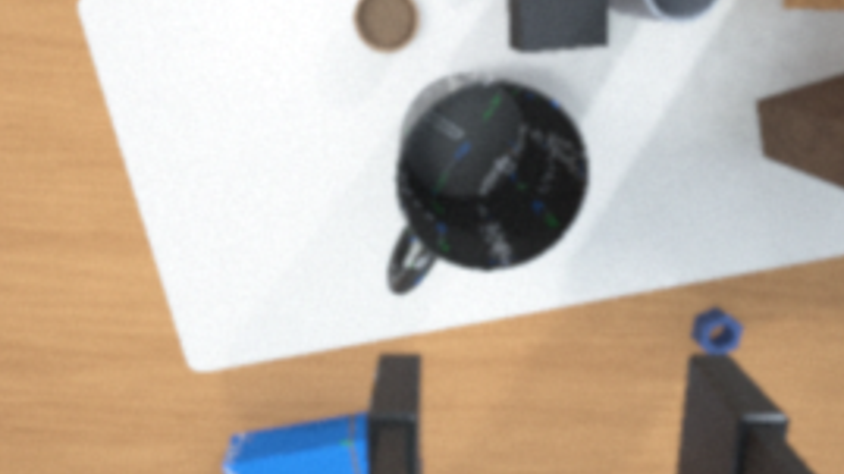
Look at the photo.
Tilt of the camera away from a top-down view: 20 deg
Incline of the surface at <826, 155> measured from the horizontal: 90 deg
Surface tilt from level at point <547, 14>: 0 deg
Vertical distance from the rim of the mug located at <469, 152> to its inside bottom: 9.4 cm
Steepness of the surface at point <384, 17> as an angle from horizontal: 1 deg
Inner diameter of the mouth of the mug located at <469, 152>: 8.1 cm
